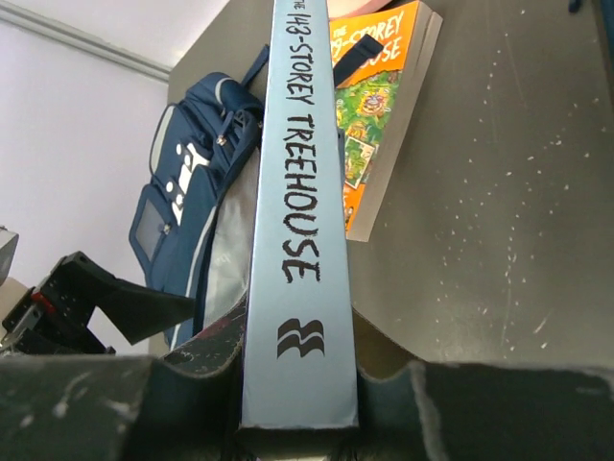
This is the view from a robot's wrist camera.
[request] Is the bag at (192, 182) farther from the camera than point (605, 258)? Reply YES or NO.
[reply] YES
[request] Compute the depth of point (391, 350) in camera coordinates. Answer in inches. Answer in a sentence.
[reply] The distance from the camera to point (391, 350) is 3 inches.
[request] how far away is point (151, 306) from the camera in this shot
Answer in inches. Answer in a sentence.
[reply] The z-distance from the camera to point (151, 306) is 13 inches.
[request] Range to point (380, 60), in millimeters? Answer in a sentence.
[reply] Point (380, 60) is at a depth of 324 millimeters.
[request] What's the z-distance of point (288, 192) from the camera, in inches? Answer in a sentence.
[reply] Looking through the camera, point (288, 192) is about 4 inches away.
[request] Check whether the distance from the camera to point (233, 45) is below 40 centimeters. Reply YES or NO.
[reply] NO
